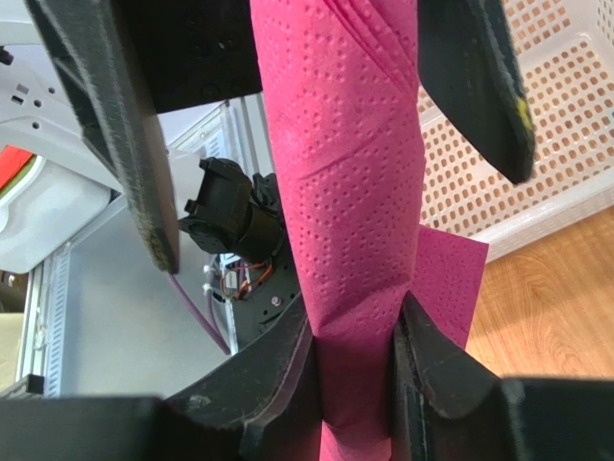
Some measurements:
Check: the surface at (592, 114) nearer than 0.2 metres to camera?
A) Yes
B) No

B)

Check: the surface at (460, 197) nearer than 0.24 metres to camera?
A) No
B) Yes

A)

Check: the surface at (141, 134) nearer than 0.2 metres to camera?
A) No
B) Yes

B)

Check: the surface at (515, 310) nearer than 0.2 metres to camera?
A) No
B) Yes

A)

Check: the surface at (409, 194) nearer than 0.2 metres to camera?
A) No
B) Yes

B)

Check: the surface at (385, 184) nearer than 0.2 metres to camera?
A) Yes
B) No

A)

